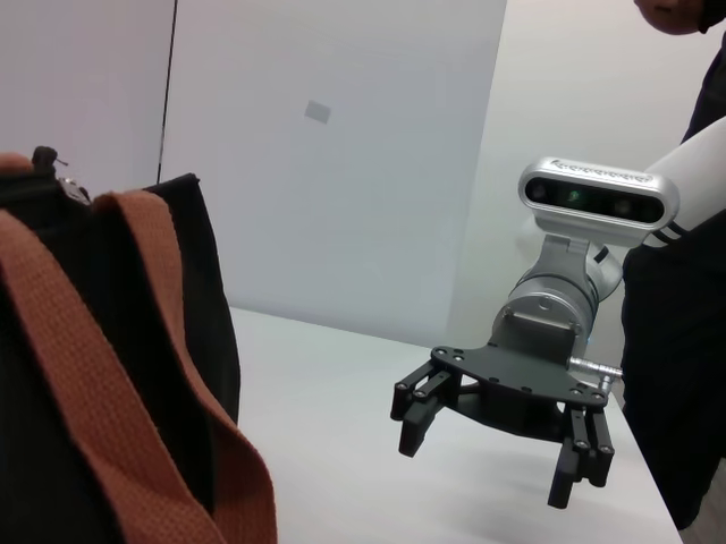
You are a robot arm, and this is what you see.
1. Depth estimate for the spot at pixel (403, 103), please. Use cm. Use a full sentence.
The estimated depth of the spot at pixel (403, 103) from the camera is 81.9 cm.
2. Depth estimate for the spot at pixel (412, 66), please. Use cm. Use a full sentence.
The estimated depth of the spot at pixel (412, 66) from the camera is 81.0 cm.
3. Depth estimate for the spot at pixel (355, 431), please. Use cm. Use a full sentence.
The estimated depth of the spot at pixel (355, 431) from the camera is 56.1 cm.
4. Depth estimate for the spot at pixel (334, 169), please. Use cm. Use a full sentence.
The estimated depth of the spot at pixel (334, 169) from the camera is 84.7 cm.
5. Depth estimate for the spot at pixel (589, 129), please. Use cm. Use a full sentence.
The estimated depth of the spot at pixel (589, 129) from the camera is 160.9 cm.
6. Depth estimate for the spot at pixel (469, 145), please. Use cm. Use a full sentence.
The estimated depth of the spot at pixel (469, 145) from the camera is 81.4 cm.
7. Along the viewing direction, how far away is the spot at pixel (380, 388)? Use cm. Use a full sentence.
The camera's distance to the spot at pixel (380, 388) comes out to 67.5 cm.
